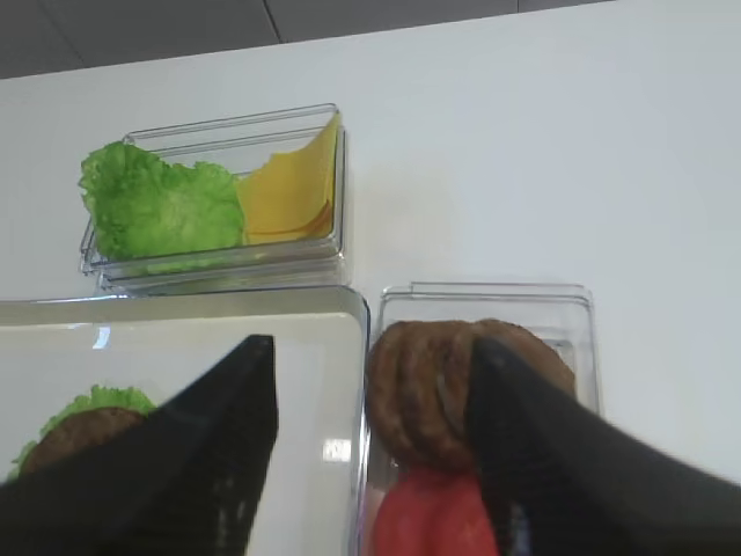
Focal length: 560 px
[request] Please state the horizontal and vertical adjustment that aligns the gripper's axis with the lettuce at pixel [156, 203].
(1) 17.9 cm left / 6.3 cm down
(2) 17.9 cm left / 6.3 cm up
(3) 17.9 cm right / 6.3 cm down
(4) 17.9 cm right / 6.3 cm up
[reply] (1)
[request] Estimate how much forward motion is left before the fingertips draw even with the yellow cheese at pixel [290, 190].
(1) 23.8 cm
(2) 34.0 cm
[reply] (2)
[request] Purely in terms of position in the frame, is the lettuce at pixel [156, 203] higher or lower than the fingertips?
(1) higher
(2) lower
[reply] (1)
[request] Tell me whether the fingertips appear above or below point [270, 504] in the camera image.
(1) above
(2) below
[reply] (1)
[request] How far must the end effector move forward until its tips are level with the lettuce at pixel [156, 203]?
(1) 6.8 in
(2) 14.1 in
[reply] (2)
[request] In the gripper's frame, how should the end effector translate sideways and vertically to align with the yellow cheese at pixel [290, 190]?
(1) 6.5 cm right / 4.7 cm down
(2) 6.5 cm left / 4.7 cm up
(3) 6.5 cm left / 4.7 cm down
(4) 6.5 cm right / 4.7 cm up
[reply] (3)
